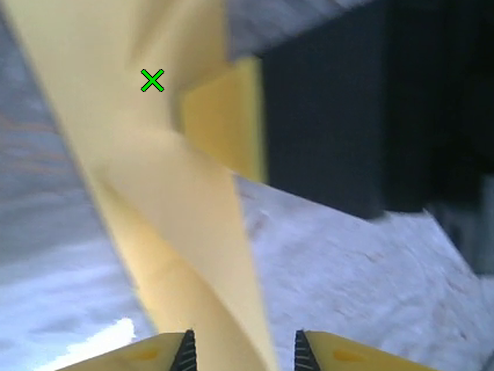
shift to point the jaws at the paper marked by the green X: 3 centimeters to the left; 4 centimeters up
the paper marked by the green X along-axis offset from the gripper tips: 8 centimeters
